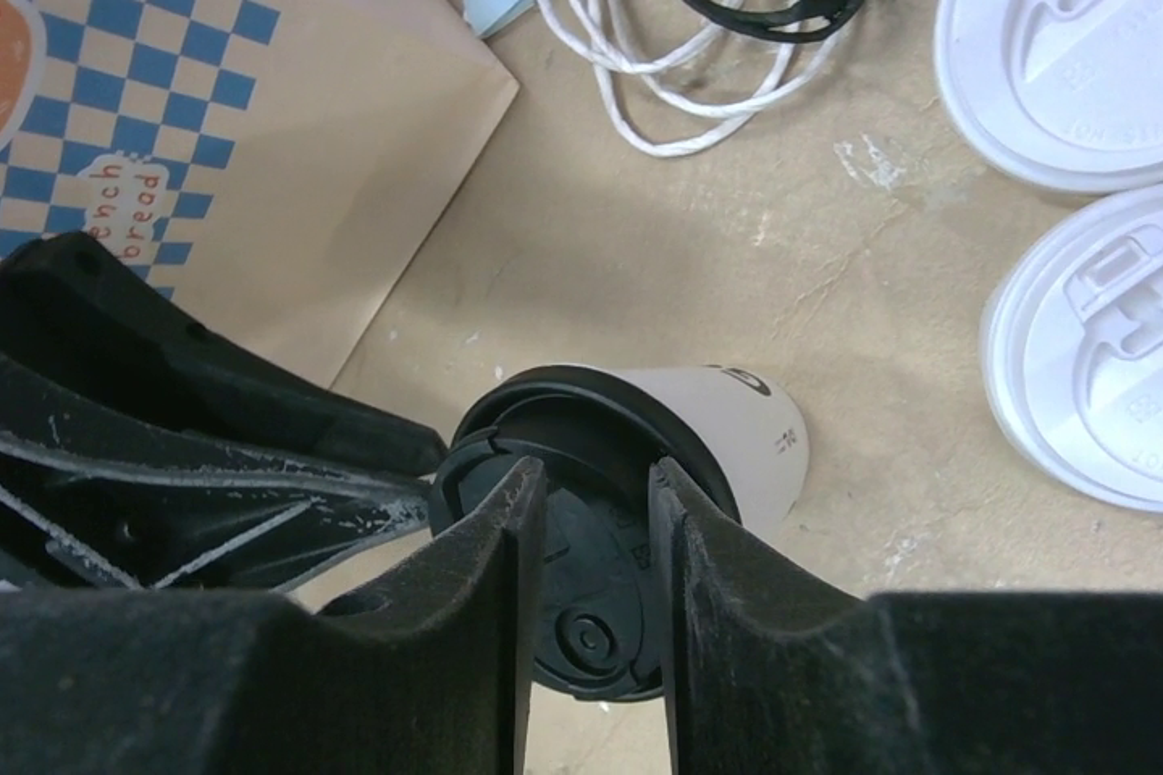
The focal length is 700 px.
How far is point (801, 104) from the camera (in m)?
0.239
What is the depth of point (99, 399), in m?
0.193
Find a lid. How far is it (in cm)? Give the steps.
Position in the image: (1131, 314)
Edge pixels: (1129, 192), (1129, 506)
Span in the image = 506 − 192 = 314 px
True span ≈ 8.4 cm
Distance from the camera = focal length × true span ÷ span in the image = 700 × 8.4 ÷ 314 = 18.7 cm
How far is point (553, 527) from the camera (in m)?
0.160
